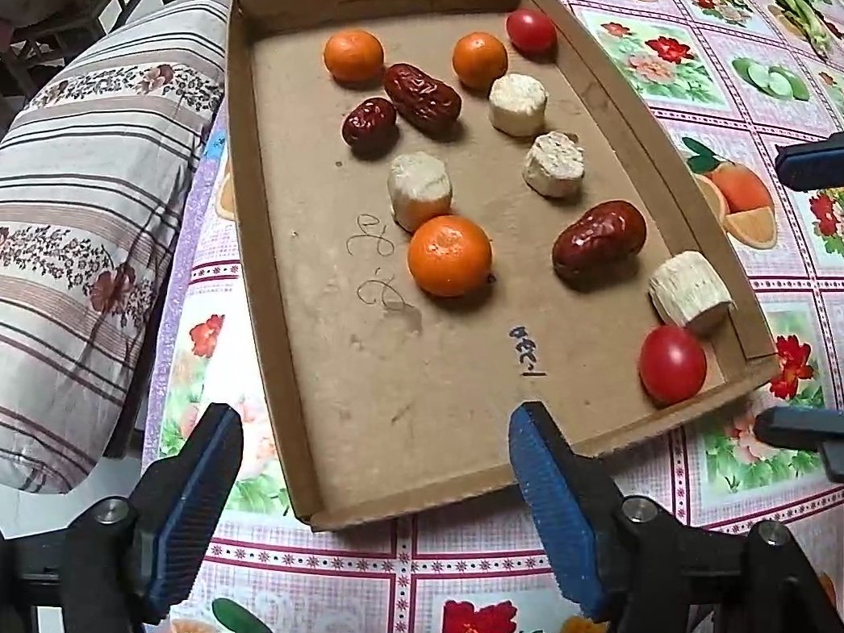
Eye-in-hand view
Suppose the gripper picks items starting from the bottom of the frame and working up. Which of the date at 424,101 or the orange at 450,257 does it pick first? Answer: the orange
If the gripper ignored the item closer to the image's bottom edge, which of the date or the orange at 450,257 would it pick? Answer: the date
